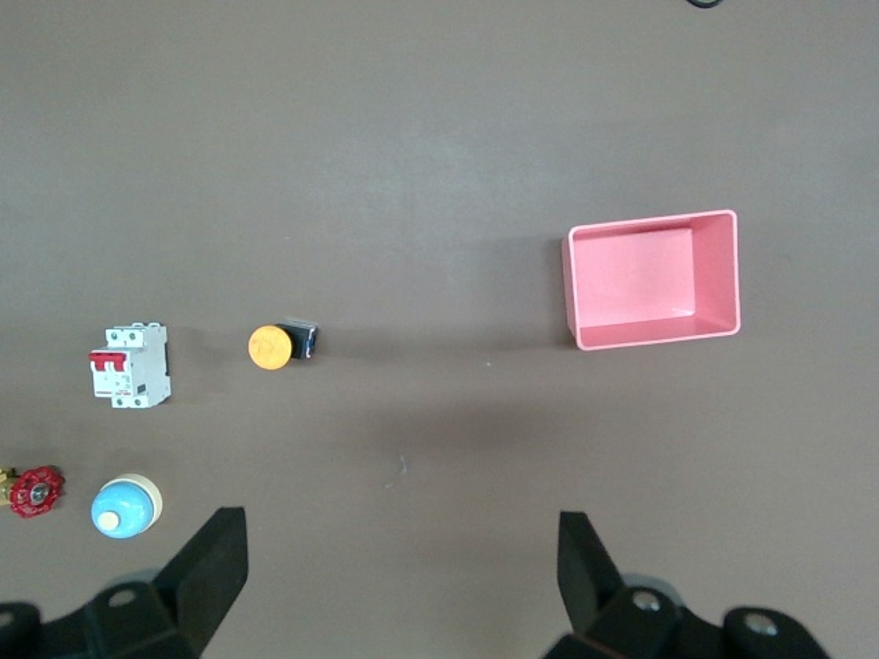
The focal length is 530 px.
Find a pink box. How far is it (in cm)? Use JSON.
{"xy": [654, 280], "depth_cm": 52.7}
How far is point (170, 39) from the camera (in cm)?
50.1
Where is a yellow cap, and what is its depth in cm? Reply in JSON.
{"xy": [269, 346], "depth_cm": 46.3}
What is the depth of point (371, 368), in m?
0.547
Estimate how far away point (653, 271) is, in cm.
52.6
